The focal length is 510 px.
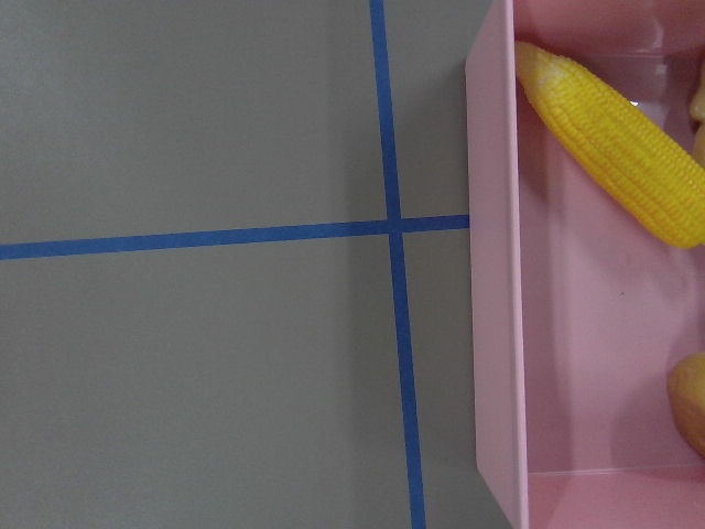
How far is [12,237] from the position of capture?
13.31 inches

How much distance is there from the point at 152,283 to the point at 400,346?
0.569 ft

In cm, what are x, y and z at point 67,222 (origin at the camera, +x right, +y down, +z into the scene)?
(-19.0, -3.0, 34.1)

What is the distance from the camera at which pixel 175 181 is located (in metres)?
0.347

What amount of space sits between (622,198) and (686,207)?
0.037 m

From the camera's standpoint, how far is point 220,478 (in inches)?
13.49

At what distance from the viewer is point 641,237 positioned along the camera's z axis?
1.212 feet

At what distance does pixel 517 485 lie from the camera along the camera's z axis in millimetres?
256

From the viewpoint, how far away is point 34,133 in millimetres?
341

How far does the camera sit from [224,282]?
0.348 metres

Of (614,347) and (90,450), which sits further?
(614,347)

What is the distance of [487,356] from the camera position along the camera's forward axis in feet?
1.043

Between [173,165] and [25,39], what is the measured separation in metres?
0.130

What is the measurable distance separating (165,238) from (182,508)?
7.10 inches

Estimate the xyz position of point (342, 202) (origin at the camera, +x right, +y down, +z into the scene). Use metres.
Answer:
(-0.008, -0.045, 0.356)

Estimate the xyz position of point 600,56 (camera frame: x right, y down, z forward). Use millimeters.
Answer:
(181, -154, 372)

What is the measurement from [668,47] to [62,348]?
471 millimetres

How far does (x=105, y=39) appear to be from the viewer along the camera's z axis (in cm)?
34.7

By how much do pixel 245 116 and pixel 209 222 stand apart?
0.252ft

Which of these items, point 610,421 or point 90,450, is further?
point 610,421
